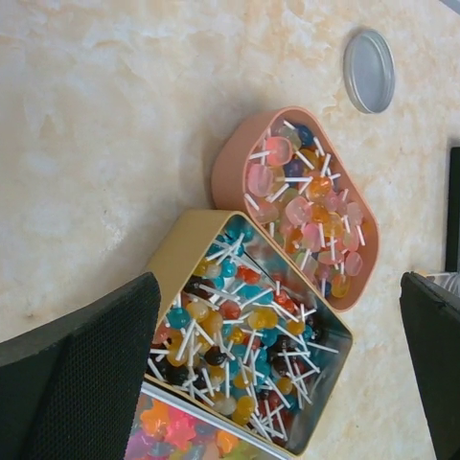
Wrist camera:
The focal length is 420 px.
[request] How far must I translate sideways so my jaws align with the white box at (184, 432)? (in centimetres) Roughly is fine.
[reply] Left 7 cm
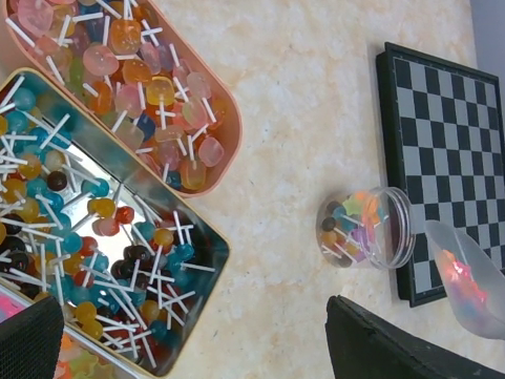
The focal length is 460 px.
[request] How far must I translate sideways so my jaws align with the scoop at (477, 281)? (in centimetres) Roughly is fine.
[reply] Right 25 cm
